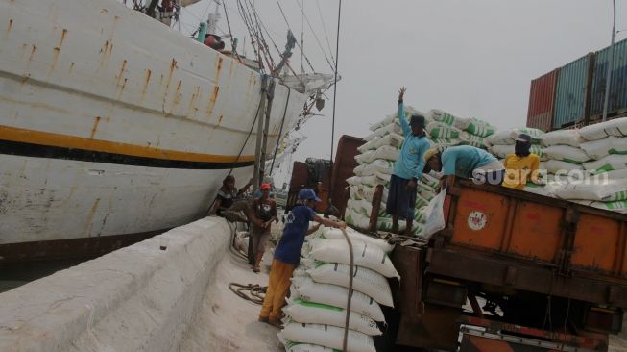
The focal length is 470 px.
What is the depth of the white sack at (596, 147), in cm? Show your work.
Opposite edges: (580, 147), (613, 140)
Actual span ≈ 38.9 cm
Apparent span = √((613 - 580)² + (147 - 140)²) = 34 px
Depth = focal length · actual span / apparent span = 470 · 38.9 / 34 = 537.7 cm
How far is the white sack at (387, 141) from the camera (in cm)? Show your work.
Opposite edges: (375, 141), (403, 141)
Actual span ≈ 33.5 cm
Apparent span = 403 - 375 = 28 px
Depth = focal length · actual span / apparent span = 470 · 33.5 / 28 = 562.3 cm
